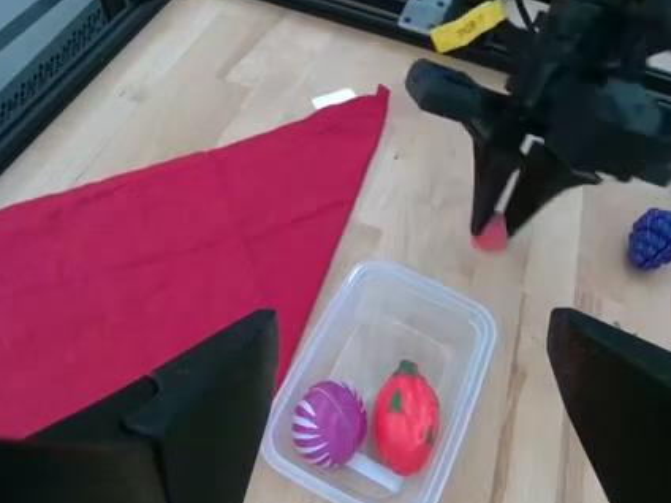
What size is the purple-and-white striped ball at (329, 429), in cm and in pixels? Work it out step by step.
True size ≈ 5.5 cm
Endpoints: (329, 381), (329, 467)
Size in pixels = 467 − 381 = 86 px
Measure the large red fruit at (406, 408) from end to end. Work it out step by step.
True size ≈ 7.5 cm
Endpoints: (401, 473), (411, 363)
Size in pixels = √((411 − 401)² + (473 − 363)²) = 110 px
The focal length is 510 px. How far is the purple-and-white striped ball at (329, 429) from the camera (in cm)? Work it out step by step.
Depth = focal length × true size ÷ size in pixels = 510 × 5.5 ÷ 86 = 32.6 cm
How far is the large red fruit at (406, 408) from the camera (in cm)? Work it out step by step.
Depth = focal length × true size ÷ size in pixels = 510 × 7.5 ÷ 110 = 34.8 cm
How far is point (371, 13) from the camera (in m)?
0.642
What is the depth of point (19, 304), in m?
0.398
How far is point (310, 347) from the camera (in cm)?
41.1
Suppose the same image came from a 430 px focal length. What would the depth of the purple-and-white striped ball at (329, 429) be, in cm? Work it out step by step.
Depth = focal length × true size ÷ size in pixels = 430 × 5.5 ÷ 86 = 27.5 cm
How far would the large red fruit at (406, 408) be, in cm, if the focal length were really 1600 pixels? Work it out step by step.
Depth = focal length × true size ÷ size in pixels = 1600 × 7.5 ÷ 110 = 109.1 cm
